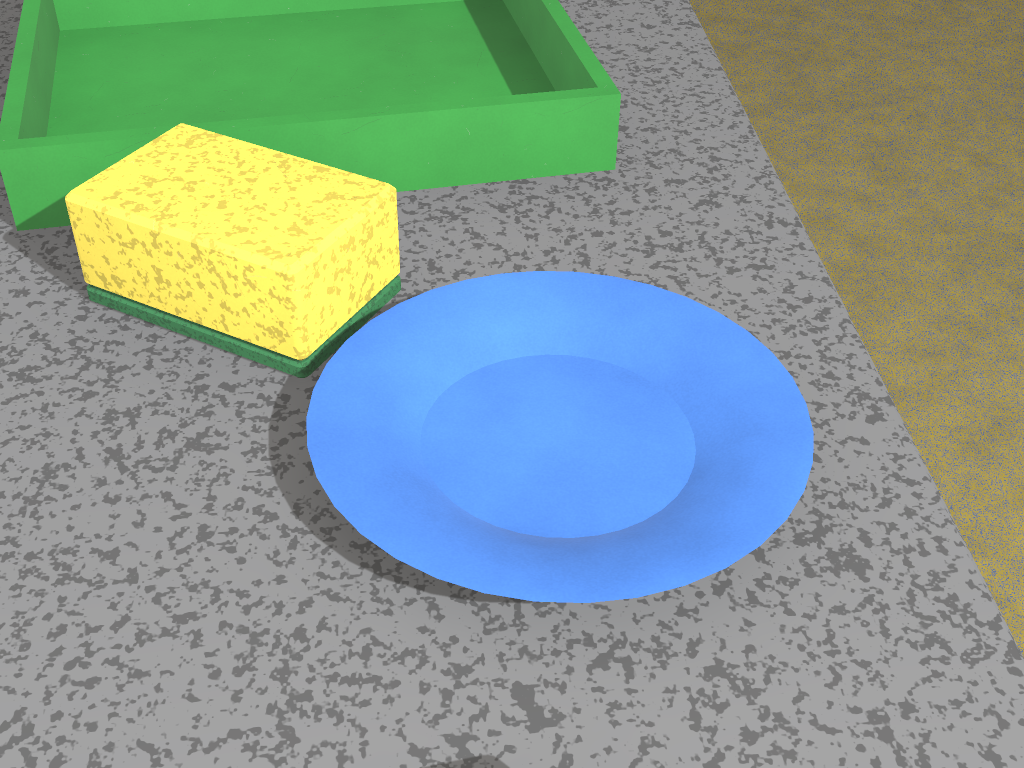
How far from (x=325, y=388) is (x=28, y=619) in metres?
0.099

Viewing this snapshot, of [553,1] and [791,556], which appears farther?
[553,1]

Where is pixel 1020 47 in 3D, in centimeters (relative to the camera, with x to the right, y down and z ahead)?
(108.3, -71.7, 261.8)

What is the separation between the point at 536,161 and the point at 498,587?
222 mm

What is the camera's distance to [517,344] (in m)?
0.380

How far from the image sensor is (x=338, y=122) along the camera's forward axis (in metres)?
0.440

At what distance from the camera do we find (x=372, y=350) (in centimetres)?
36.6

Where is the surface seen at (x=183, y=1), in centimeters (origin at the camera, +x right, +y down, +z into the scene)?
(-15.3, -17.8, 57.1)

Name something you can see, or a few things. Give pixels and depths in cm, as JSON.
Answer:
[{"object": "plate", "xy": [560, 436], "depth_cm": 35.1}]

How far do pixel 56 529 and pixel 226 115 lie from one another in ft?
0.762

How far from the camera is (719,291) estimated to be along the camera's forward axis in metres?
0.416

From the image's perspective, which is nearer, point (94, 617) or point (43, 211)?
point (94, 617)

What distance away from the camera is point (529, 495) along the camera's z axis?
1.088 ft

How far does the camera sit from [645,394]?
36.6 cm

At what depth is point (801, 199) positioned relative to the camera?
2.108 meters

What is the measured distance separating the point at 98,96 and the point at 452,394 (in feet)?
0.817

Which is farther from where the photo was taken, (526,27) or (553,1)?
(526,27)

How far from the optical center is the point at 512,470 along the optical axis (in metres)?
0.339
